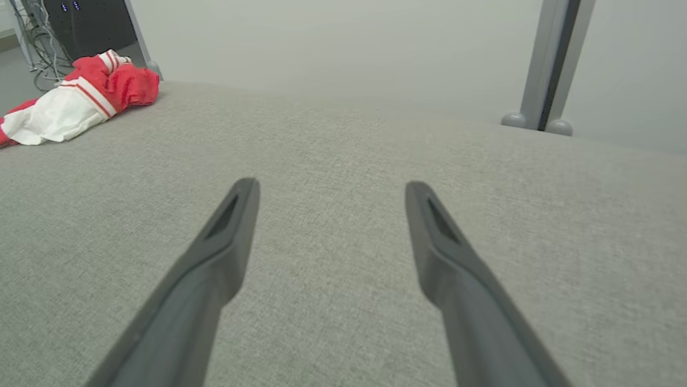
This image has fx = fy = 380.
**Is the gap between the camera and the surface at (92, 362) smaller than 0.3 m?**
Yes.

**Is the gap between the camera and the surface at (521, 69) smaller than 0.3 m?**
No.

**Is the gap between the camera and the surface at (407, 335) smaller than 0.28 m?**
Yes.

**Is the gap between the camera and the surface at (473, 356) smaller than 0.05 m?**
No.

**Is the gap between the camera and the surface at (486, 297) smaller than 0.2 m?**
Yes.

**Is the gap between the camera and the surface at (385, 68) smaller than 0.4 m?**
No.

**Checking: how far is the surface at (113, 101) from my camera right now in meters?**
0.435 m.

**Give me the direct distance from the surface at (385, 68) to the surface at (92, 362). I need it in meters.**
0.627 m.

